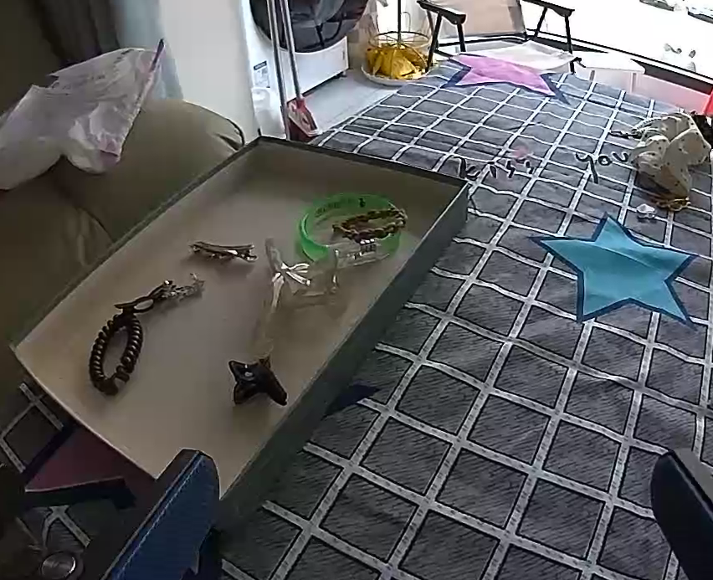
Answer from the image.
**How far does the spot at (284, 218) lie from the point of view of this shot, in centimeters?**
approx. 41.2 cm

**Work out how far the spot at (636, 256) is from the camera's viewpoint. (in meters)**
approx. 0.348 m

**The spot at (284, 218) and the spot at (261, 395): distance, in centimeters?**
approx. 16.9 cm

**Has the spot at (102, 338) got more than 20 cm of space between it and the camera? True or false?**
true

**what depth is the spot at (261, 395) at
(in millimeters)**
approx. 289 mm

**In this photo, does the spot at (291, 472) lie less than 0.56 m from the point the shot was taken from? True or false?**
true

